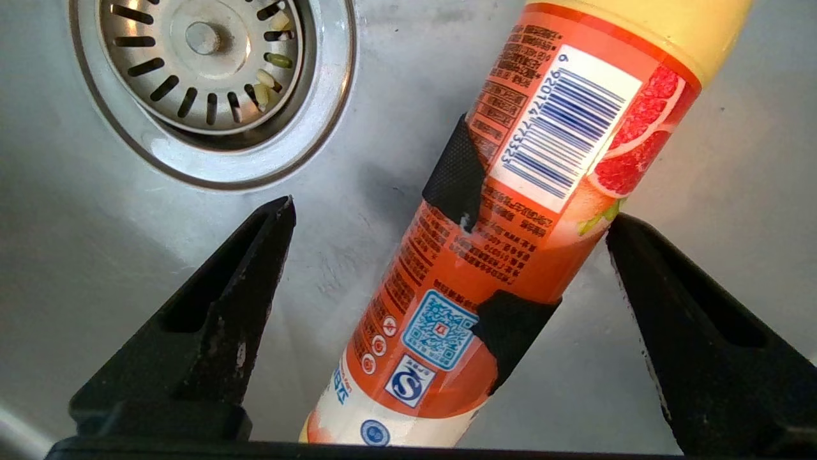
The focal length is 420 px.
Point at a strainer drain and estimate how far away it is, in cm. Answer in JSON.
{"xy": [205, 57], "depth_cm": 16.8}
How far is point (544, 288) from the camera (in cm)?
11.1
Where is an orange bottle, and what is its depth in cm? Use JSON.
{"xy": [542, 128], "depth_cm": 10.0}
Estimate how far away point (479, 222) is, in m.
0.11
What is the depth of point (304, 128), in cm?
16.4
